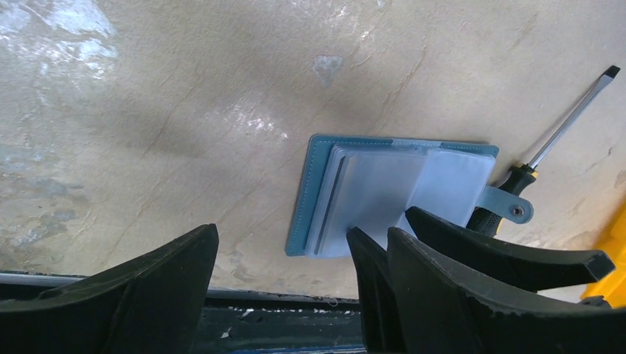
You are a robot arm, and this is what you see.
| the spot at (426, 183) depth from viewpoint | 24 cm |
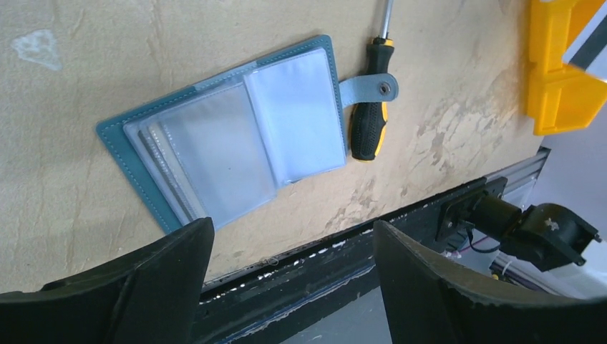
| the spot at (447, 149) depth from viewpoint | 41 cm |
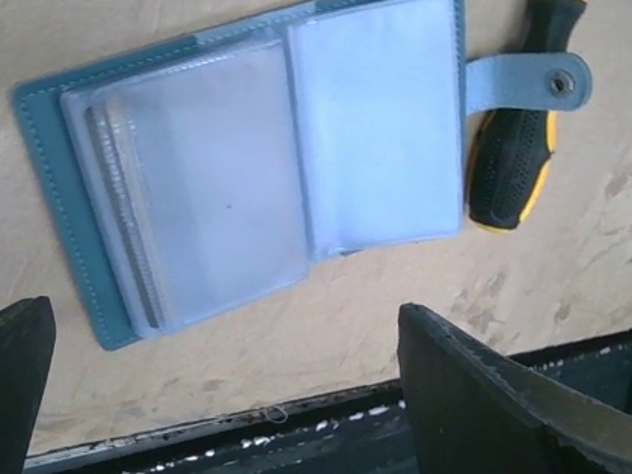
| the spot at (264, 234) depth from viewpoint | 23 cm |
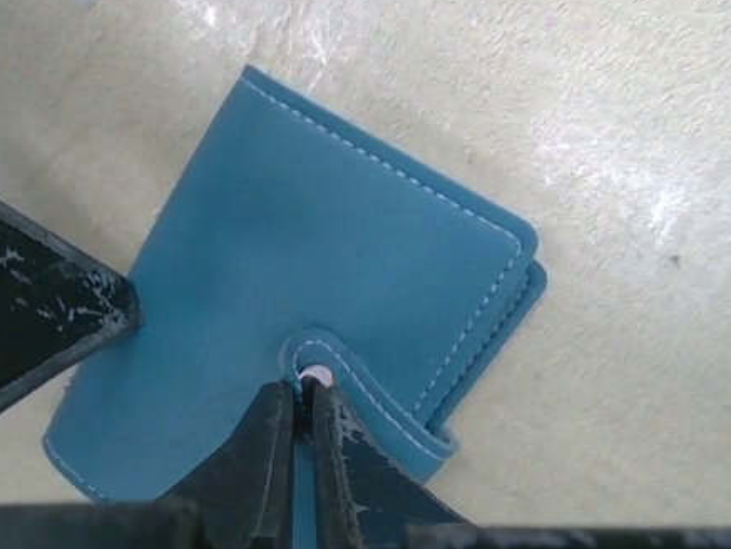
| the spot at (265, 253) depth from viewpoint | 15 cm |
